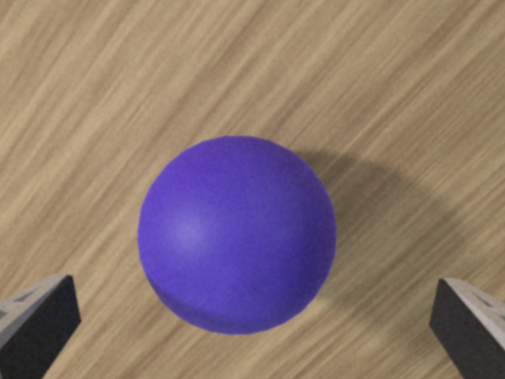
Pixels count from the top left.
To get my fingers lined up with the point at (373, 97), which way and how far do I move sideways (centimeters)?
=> 4.7 centimeters right.
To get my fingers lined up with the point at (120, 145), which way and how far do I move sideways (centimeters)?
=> 5.5 centimeters left.
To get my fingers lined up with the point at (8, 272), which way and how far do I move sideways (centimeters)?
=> 11.2 centimeters left.
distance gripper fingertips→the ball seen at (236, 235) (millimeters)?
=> 20 millimeters.
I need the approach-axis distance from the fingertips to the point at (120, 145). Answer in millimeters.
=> 62 millimeters.
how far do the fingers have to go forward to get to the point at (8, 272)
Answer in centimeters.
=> 5.9 centimeters.
